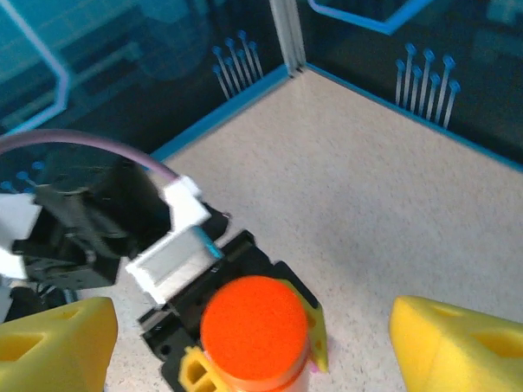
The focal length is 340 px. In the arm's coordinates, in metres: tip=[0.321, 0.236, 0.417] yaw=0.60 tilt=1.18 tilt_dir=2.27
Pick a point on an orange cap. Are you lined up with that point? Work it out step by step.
Orange cap: pixel (255, 322)
Spot straight below the gripper: (292, 368)
Error right in the picture ≈ -0.015 m
Error up in the picture ≈ 0.020 m
Picture right, in the arm's axes = (cos(yaw), sin(yaw)) = (cos(0.60), sin(0.60)) = (0.825, 0.565)
Picture up, in the arm's axes = (-sin(yaw), cos(yaw)) = (-0.565, 0.825)
Move = error right × picture right + error up × picture up = -0.015 × (0.825, 0.565) + 0.020 × (-0.565, 0.825) = (-0.024, 0.008) m
Goal = tip + move = (0.321, 0.236) + (-0.024, 0.008) = (0.297, 0.244) m
Distance to move = √((-0.024)² + 0.008²) = 0.025 m
Lined up (within 0.02 m)? 0.025 ≥ 0.02, so no
